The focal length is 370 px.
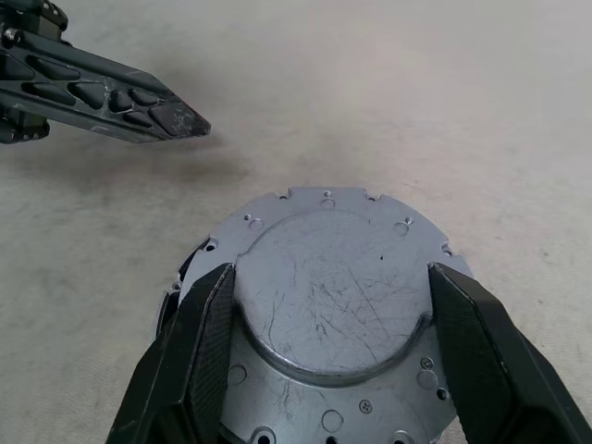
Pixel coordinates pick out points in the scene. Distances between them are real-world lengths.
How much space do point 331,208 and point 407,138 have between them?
0.094m

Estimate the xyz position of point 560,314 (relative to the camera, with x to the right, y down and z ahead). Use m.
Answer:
(0.092, 0.031, 0.124)

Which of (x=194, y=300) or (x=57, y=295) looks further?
(x=57, y=295)

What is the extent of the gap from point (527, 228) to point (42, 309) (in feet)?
0.610

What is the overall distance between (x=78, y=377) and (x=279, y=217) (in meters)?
0.077

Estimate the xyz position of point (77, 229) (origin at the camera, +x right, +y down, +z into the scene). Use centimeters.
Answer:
(-8.6, 0.2, 14.5)

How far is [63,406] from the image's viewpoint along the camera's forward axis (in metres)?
0.103

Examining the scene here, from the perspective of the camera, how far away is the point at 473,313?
7.7cm

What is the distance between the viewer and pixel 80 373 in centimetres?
10.9

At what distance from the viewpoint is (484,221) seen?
15.0 cm

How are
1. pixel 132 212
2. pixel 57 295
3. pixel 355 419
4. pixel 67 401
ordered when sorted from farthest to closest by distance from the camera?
pixel 132 212, pixel 57 295, pixel 67 401, pixel 355 419

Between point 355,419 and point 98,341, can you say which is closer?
point 355,419

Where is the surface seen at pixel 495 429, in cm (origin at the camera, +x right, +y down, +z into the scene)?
(3.7, 3.7, 6.5)

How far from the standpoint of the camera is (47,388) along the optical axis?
4.17 inches

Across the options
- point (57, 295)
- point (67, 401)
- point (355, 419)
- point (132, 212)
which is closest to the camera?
point (355, 419)

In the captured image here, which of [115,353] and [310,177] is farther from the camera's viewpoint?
[310,177]

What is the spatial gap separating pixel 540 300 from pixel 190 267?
0.393 ft

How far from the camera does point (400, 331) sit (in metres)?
0.091

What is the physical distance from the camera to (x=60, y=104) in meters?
0.124

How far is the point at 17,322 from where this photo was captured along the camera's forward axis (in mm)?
120

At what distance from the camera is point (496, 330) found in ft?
0.235

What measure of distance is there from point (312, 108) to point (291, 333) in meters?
0.148
